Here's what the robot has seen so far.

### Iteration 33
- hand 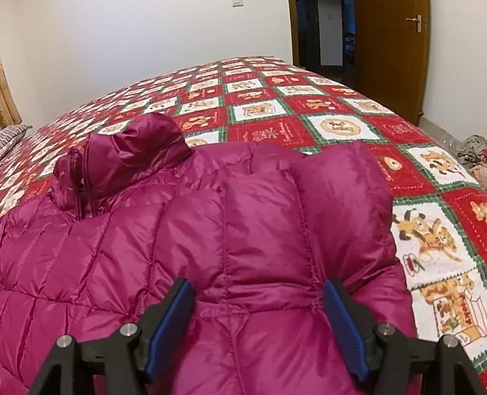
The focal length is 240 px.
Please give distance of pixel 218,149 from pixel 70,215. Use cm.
Straight-line distance, pixel 218,149 to pixel 70,215: 16.0 centimetres.
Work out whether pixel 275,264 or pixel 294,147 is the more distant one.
Checking pixel 275,264 against pixel 294,147, the farther from the camera turns out to be pixel 294,147.
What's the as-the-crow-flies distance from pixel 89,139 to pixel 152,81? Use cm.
The distance from pixel 89,139 to pixel 152,81 is 90.2 centimetres.
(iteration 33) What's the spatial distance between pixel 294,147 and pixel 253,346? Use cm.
The straight-line distance between pixel 294,147 and pixel 253,346 is 20.2 centimetres.

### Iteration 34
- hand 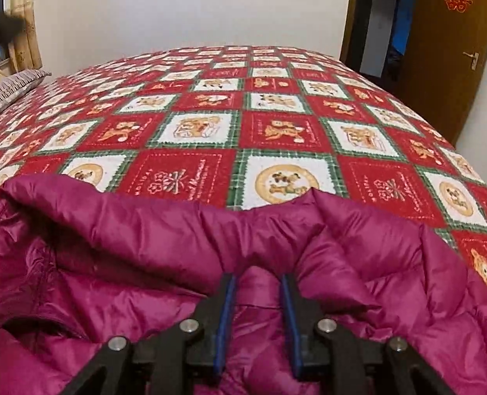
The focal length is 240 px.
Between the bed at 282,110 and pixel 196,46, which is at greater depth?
In terms of distance to the camera, between the bed at 282,110 and pixel 196,46 the larger belongs to pixel 196,46.
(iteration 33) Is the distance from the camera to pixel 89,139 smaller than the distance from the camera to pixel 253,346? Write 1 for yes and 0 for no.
0

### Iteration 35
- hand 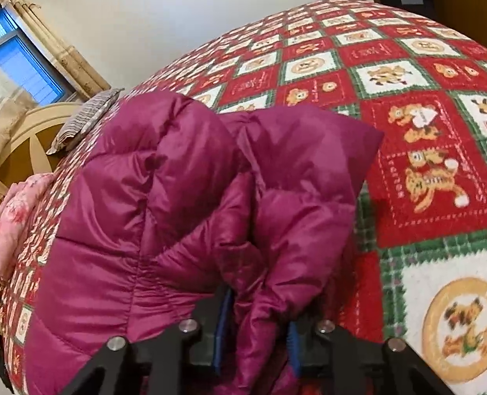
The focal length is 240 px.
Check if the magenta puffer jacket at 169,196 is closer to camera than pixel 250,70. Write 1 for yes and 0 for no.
1
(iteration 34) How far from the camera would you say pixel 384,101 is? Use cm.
Pixel 384,101 lies at roughly 38.1 centimetres from the camera.

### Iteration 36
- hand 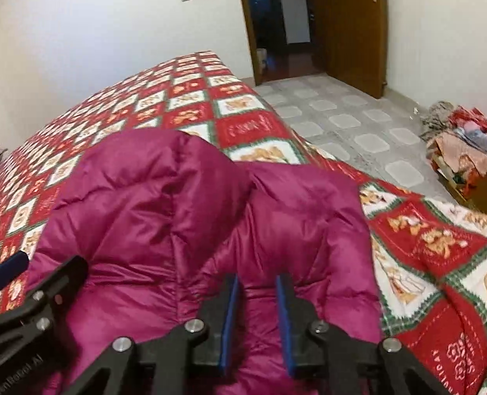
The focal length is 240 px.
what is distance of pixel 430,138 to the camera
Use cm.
The z-distance from the camera to pixel 430,138 is 105.4 centimetres.
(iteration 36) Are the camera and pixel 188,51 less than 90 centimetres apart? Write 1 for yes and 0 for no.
0
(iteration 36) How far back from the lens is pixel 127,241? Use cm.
Seen from the camera, pixel 127,241 lies at a depth of 10.8 centimetres.
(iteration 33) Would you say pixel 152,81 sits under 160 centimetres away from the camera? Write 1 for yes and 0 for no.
1
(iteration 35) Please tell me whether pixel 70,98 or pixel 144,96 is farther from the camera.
For pixel 70,98 versus pixel 144,96, the deeper object is pixel 70,98.
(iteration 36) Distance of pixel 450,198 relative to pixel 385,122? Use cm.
The distance of pixel 385,122 from pixel 450,198 is about 74.6 centimetres.
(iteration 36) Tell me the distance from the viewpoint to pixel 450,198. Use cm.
Measured from the camera, pixel 450,198 is 83.6 centimetres away.
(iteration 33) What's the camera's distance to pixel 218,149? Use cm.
The scene depth at pixel 218,149 is 22.2 centimetres.
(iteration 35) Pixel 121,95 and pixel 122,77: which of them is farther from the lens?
Between pixel 121,95 and pixel 122,77, the more distant from the lens is pixel 122,77.
